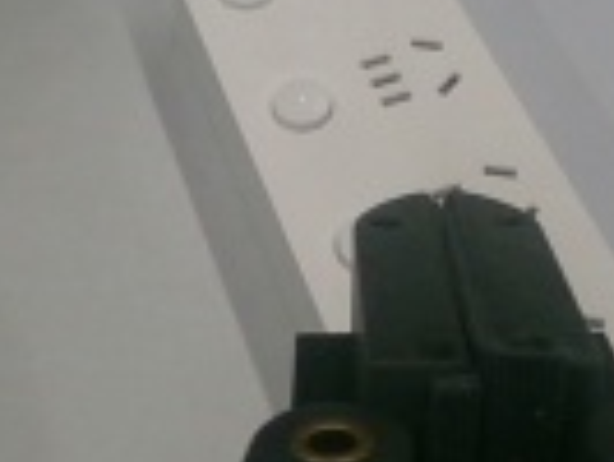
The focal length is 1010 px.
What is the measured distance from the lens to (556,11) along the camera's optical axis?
1.003ft

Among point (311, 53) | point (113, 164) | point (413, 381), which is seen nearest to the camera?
point (413, 381)

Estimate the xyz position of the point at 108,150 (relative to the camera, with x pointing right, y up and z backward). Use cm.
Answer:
(-5.5, 2.3, -27.9)

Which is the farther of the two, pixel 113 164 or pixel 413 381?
pixel 113 164

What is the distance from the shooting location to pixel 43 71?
0.29 meters

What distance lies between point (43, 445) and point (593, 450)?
7.47 inches

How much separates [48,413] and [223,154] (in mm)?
84

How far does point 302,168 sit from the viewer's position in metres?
0.24

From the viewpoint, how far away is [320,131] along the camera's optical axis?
0.24 metres

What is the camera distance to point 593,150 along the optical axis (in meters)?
0.28

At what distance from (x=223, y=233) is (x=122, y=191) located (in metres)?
0.03

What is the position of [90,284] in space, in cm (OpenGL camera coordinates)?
(-5.5, -1.3, -25.8)

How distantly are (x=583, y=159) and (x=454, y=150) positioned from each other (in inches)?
2.17

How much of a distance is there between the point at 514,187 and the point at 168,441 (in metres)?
0.10

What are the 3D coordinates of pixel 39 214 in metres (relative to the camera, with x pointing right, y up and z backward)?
(-0.071, 0.004, -0.269)

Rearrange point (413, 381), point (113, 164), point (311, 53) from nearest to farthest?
point (413, 381) < point (311, 53) < point (113, 164)

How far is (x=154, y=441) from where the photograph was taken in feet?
0.78

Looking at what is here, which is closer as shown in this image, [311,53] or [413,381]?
[413,381]

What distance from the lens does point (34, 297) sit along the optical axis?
25.6cm

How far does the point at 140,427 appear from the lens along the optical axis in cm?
23.8

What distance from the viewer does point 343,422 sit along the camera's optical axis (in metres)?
0.07

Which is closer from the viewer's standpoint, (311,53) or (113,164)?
(311,53)

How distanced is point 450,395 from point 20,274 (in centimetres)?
20.5
